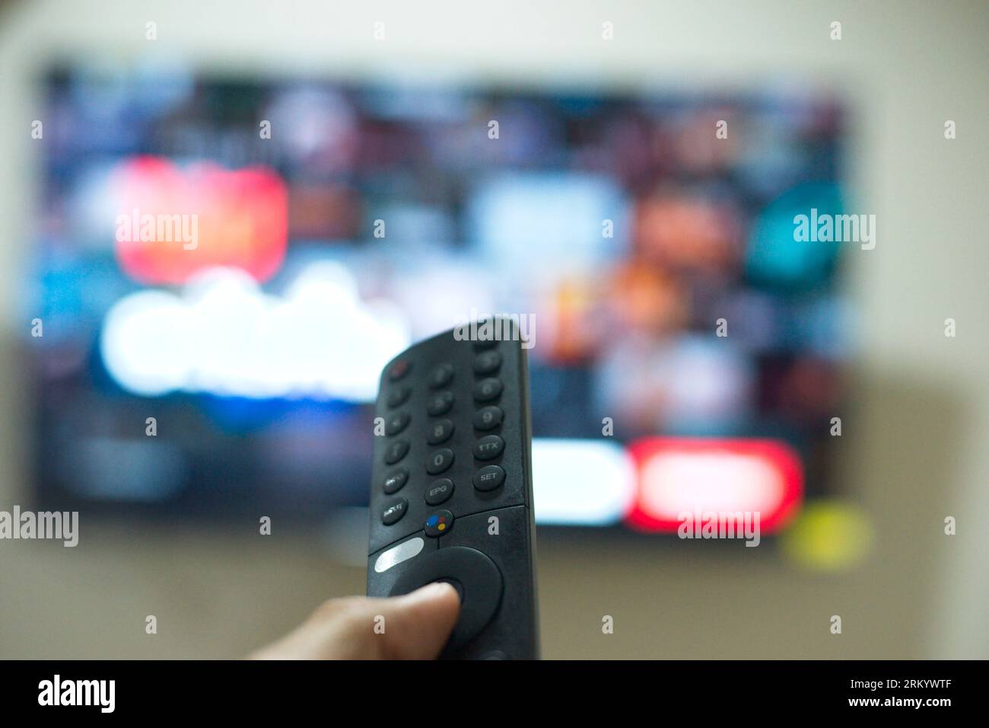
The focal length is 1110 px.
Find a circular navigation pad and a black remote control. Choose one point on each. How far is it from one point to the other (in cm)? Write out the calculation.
Circular navigation pad: pixel (469, 582), depth ≈ 27.8 cm
Black remote control: pixel (460, 487), depth ≈ 29.7 cm
Offset in the image plane ≈ 2.2 cm
Depth offset = 29.7 − 27.8 = 1.9 cm
Distance = √(offset in the image plane² + depth offset²) = √(2.2² + 1.9²) = 2.9 cm
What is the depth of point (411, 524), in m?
0.299
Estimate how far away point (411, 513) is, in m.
0.302
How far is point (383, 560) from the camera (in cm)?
29.7
